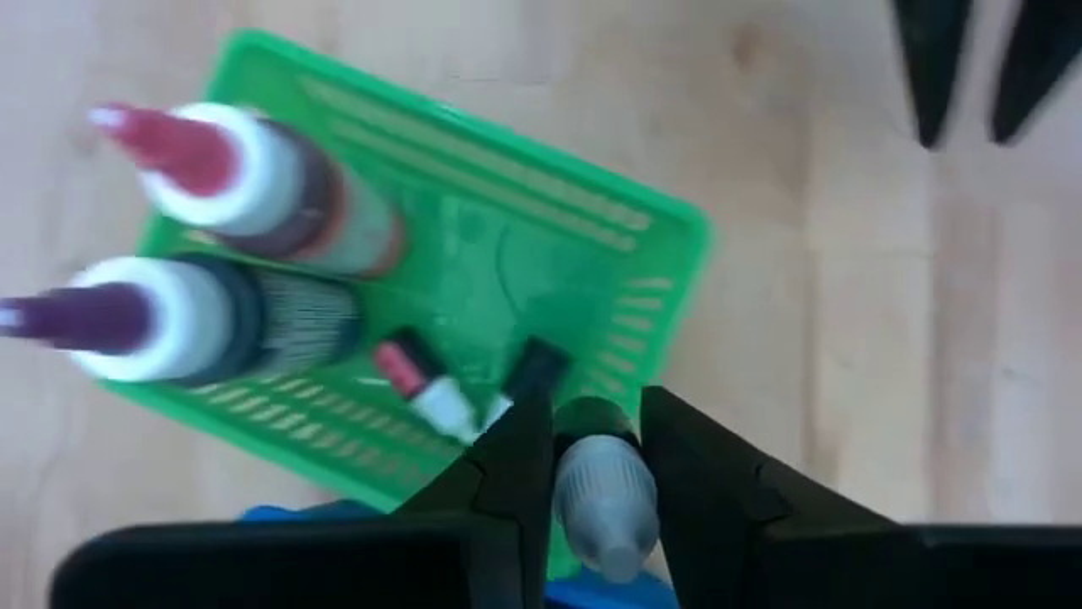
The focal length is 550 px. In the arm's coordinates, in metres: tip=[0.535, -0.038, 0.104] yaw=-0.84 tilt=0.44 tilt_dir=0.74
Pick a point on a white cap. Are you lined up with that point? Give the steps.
White cap: at (606, 491)
Going straight down, the gripper lands at: (596, 405)
Offset right in the picture ≈ 0.000 m
Offset up in the picture ≈ -0.011 m
Picture right, in the arm's axes = (cos(yaw), sin(yaw)) = (cos(-0.84), sin(-0.84)) = (0.667, -0.745)
Picture up, in the arm's axes = (-sin(yaw), cos(yaw)) = (0.745, 0.667)
Move = offset right × picture right + offset up × picture up = 0.000 × (0.667, -0.745) + (-0.011) × (0.745, 0.667) = (-0.008, -0.007) m
New position = tip + move = (0.535, -0.038) + (-0.008, -0.007) = (0.527, -0.045) m
Distance to move = √((-0.008)² + (-0.007)²) = 0.011 m
Lined up (within 0.02 m)? 0.011 < 0.02, so yes
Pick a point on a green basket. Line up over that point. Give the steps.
Green basket: at (558, 252)
Going straight down, the gripper lands at: (596, 405)
Offset right in the picture ≈ -0.006 m
Offset up in the picture ≈ 0.049 m
Picture right, in the arm's axes = (cos(yaw), sin(yaw)) = (cos(-0.84), sin(-0.84)) = (0.667, -0.745)
Picture up, in the arm's axes = (-sin(yaw), cos(yaw)) = (0.745, 0.667)
Move = offset right × picture right + offset up × picture up = -0.006 × (0.667, -0.745) + 0.049 × (0.745, 0.667) = (0.033, 0.037) m
New position = tip + move = (0.535, -0.038) + (0.033, 0.037) = (0.568, -0.001) m
Distance to move = √(0.033² + 0.037²) = 0.050 m
Lined up already (within 0.02 m)? 0.050 ≥ 0.02, so no
